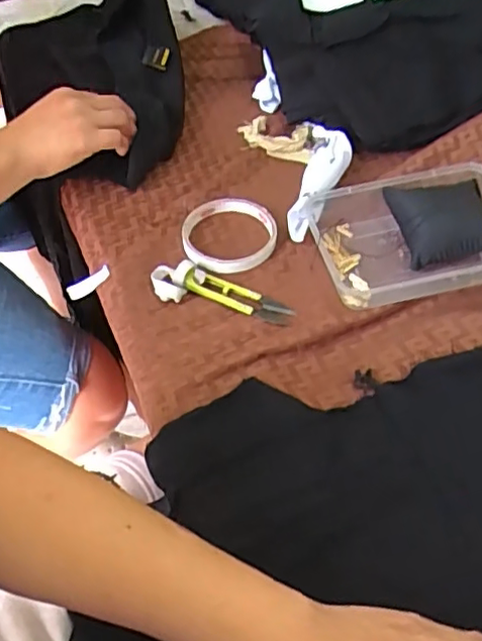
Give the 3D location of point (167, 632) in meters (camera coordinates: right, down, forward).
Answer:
(-0.040, 0.169, 0.332)

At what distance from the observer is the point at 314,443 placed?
439mm

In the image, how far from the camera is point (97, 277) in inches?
21.19

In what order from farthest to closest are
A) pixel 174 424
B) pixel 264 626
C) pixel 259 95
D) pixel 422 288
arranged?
pixel 259 95 > pixel 422 288 > pixel 174 424 > pixel 264 626

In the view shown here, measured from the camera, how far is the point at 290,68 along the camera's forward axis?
65.7cm

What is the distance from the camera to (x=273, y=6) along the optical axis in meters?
0.663

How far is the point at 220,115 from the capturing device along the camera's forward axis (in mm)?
684

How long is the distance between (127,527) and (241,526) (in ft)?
0.331

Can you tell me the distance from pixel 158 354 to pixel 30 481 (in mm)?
181

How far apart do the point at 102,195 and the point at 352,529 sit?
0.385m

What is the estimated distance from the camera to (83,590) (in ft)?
1.065

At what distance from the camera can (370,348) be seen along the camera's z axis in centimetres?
50.9

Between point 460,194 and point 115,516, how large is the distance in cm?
36.9

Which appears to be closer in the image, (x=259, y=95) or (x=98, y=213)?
(x=98, y=213)

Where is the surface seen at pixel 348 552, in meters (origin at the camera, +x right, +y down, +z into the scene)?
(0.069, 0.151, 0.403)

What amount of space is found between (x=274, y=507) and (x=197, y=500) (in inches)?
2.07

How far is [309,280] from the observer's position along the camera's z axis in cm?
51.8

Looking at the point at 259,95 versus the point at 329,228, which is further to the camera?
the point at 259,95

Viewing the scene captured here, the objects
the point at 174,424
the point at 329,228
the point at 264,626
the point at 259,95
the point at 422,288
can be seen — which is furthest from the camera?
the point at 259,95

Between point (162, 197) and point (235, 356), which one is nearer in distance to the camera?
point (235, 356)

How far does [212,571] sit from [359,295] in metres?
0.261

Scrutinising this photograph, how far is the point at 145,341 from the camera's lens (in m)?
0.500

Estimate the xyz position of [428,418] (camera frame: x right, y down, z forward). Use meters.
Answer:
(0.138, 0.072, 0.457)
